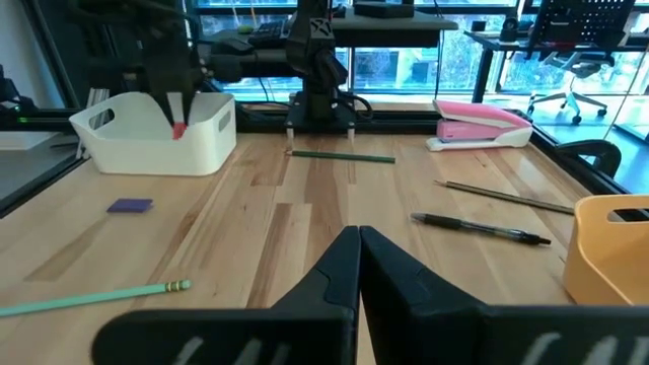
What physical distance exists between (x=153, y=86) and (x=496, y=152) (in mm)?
509

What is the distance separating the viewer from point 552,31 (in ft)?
6.17

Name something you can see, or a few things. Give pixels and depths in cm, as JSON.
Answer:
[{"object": "pink stapler", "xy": [482, 121], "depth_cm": 51.6}]

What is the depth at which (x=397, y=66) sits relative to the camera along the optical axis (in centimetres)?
323.0

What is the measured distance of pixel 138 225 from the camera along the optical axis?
1.219 feet

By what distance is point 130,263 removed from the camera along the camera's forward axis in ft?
1.05

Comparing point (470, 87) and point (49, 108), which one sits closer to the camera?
point (49, 108)

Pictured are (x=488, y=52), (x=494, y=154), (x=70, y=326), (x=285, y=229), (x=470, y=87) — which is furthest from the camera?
(x=470, y=87)

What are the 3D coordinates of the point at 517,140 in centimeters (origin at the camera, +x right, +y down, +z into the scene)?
(30.8, -7.0, 53.7)

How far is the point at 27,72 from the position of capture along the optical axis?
2.24 metres

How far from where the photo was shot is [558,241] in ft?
1.14

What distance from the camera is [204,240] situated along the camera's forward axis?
350 millimetres

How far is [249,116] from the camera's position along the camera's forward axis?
60.8 cm

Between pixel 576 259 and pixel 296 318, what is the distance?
12.28 inches

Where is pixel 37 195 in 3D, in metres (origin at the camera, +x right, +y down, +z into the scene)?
(-0.387, 0.016, 0.428)

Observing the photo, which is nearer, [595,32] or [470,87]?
[595,32]

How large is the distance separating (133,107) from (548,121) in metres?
3.46

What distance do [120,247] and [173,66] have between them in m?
0.21
